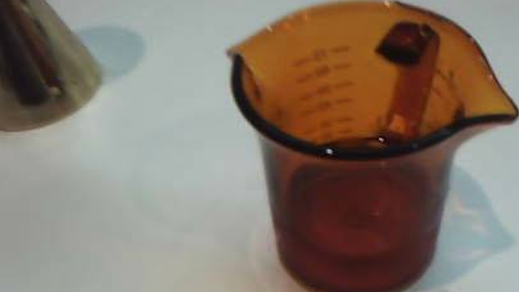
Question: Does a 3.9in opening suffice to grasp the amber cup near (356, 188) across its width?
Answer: Yes

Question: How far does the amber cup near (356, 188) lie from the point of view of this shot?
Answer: About 133mm

